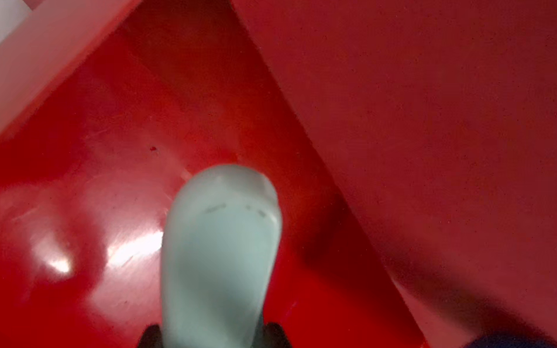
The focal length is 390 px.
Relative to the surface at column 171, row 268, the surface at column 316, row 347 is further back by 13 centimeters.
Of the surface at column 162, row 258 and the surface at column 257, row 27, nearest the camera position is the surface at column 257, row 27.
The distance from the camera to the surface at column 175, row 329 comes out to 9 centimeters.
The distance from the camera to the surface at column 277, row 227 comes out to 8 centimeters.
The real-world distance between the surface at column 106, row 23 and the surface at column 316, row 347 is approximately 19 centimeters.
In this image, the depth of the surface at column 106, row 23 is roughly 5 centimeters.
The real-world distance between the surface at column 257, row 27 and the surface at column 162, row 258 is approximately 5 centimeters.
